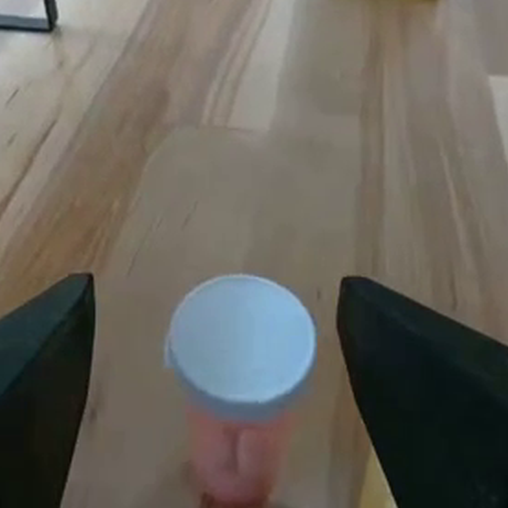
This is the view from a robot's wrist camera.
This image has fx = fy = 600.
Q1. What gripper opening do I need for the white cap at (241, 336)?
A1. 25mm

